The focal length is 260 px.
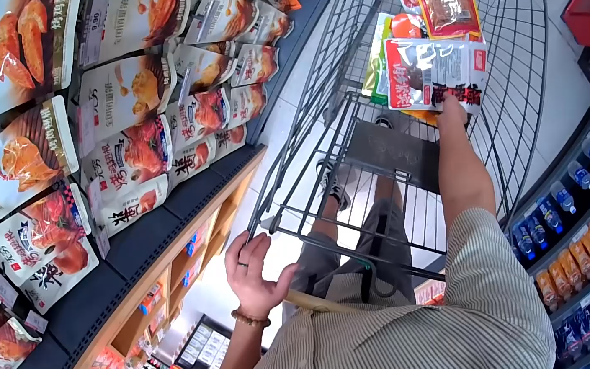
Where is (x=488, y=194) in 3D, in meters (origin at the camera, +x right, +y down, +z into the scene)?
(0.305, 0.014, 0.322)

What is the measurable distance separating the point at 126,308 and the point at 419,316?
0.756 m

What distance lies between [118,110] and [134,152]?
125 millimetres

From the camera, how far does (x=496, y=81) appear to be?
457 millimetres

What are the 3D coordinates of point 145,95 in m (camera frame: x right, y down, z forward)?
(-0.333, -0.196, 0.476)

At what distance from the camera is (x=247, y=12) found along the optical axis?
0.626 m

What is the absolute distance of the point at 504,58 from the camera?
1.353 ft

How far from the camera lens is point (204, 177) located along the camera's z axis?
3.357 ft

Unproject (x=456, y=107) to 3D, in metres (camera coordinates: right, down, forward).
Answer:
(0.366, -0.177, 0.484)

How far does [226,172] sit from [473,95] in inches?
39.02

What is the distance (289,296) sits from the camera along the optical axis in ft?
1.348

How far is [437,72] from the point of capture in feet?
1.876

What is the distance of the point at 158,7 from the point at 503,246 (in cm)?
67.0

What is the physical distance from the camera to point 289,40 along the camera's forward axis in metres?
0.983

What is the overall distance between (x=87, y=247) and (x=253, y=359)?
49.8cm

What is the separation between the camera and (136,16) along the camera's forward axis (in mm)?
323

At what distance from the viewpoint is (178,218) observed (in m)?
0.835
